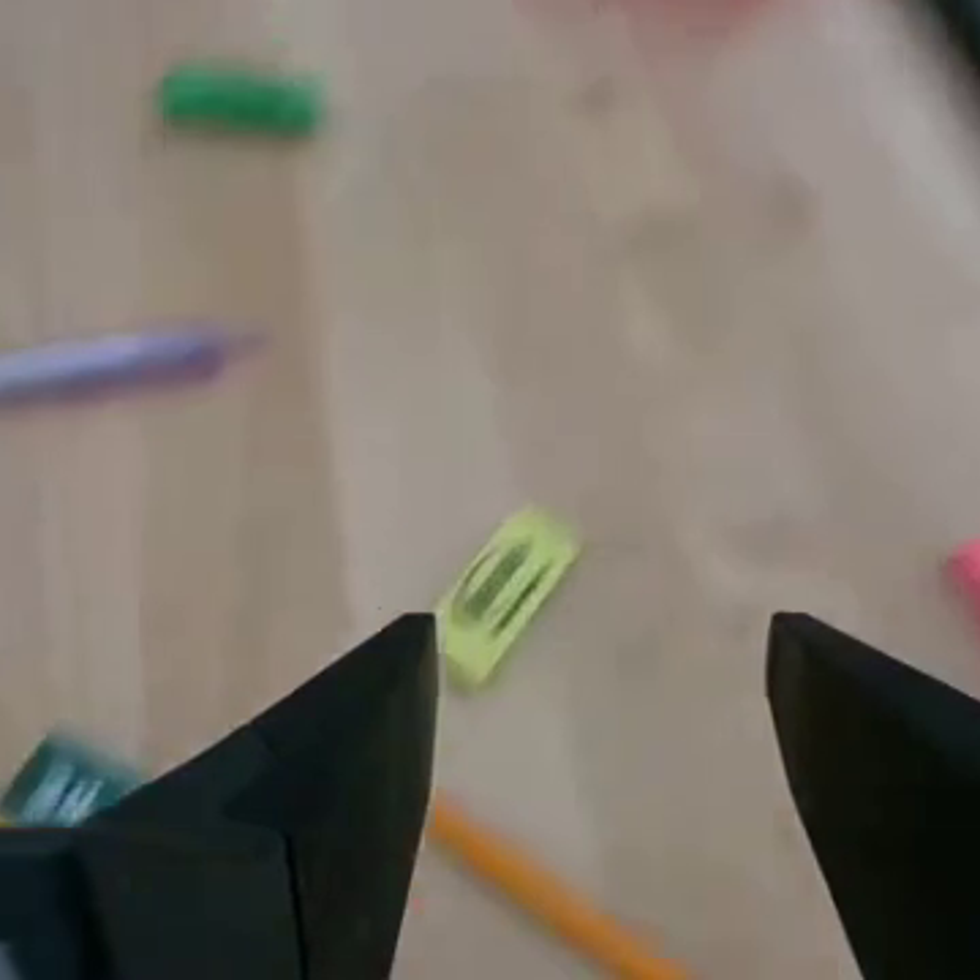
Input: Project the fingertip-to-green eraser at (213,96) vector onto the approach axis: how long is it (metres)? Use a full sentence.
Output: Projected onto the approach axis, the distance from the fingertips to the green eraser at (213,96) comes to 0.201 metres.
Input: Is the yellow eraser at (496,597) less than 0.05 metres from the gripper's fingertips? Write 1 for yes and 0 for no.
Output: 0
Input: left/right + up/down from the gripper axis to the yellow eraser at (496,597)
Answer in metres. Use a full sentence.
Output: Aligning the claw with the yellow eraser at (496,597) in the gripper's own frame takes 0.015 metres left and 0.043 metres down.
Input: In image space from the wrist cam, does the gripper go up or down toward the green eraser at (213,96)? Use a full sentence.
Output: In the camera picture, the vertical way to aim at the green eraser at (213,96) is up.
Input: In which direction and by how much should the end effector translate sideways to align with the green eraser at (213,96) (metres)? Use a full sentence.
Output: The sideways correction needed to align the end effector with the green eraser at (213,96) is 0.104 metres left.
